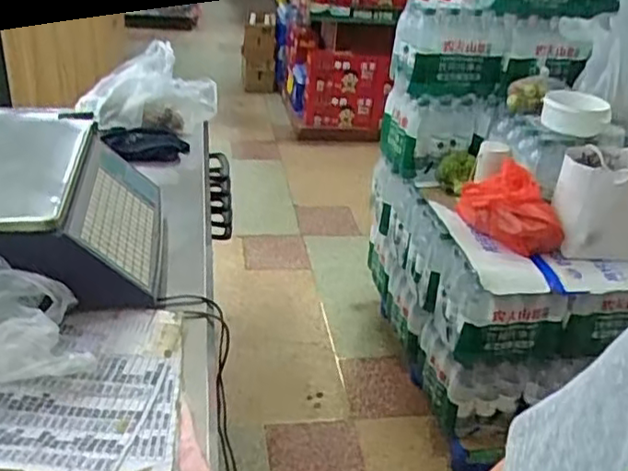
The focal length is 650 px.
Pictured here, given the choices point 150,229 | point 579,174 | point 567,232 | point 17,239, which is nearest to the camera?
point 17,239

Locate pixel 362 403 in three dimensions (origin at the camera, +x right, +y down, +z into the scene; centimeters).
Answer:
(14.0, 48.8, 187.3)

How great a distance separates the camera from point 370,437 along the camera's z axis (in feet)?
5.80

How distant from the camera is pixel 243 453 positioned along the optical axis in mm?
1666

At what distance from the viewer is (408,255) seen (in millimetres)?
1758

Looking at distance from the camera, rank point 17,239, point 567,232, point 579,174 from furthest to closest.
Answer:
1. point 567,232
2. point 579,174
3. point 17,239

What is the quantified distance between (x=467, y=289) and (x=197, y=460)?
87.6 centimetres

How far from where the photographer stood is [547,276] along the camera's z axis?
4.484 ft

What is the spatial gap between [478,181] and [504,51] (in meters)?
0.30

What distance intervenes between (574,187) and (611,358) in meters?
1.07

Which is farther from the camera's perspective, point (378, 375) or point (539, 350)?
point (378, 375)

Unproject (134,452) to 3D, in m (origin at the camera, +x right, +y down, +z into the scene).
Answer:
(-0.179, 0.216, 0.644)

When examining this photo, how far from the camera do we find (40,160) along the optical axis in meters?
0.86

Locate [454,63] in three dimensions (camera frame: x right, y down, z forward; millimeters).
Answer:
(310, -380, 1426)

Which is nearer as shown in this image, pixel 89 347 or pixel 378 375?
pixel 89 347

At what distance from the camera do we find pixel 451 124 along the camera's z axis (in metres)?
1.68

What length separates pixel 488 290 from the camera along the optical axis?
1.37 metres

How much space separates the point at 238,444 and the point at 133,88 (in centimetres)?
93.0

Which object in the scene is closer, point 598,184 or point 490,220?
point 598,184

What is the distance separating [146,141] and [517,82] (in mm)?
843

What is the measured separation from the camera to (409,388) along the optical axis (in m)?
1.91

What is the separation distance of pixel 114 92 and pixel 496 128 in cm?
90.0

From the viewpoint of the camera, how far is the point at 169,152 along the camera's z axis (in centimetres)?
132.9
